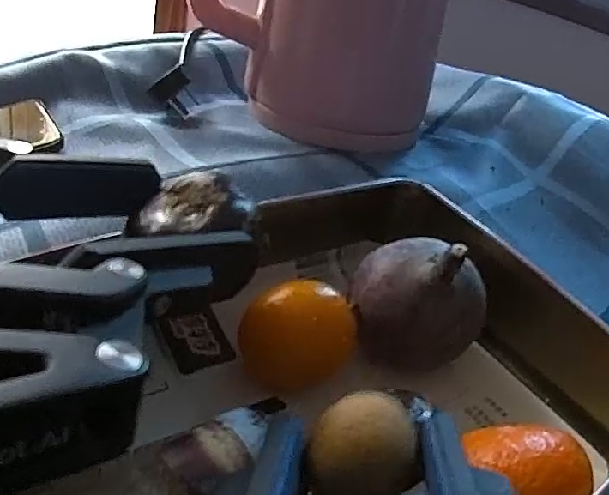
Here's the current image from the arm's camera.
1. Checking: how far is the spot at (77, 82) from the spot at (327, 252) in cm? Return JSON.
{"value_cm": 25.5}
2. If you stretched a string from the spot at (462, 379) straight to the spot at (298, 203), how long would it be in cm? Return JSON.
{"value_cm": 9.3}
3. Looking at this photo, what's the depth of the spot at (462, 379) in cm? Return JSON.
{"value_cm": 19.3}
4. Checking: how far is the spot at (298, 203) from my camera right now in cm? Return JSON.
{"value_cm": 19.9}
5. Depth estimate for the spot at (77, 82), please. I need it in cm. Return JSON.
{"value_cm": 35.6}
